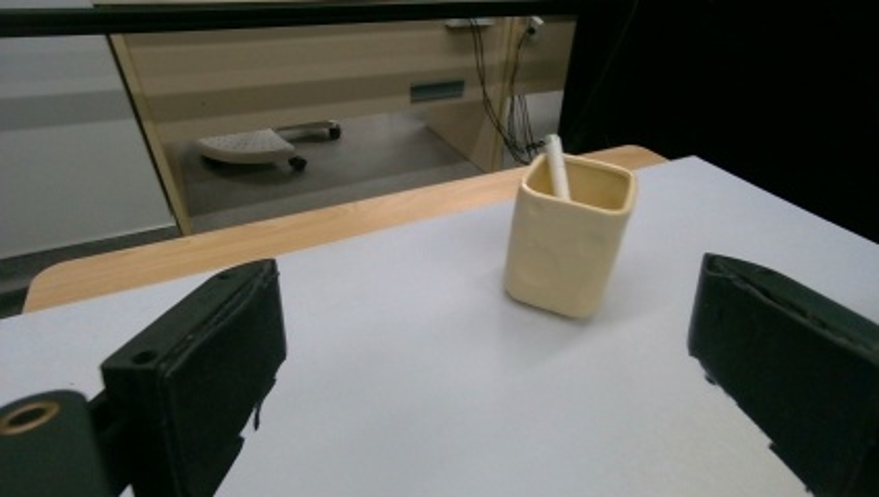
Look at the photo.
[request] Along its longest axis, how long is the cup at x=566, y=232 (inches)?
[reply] 5.0in
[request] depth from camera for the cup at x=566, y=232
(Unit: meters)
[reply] 0.326m
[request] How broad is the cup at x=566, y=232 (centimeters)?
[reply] 8.0cm
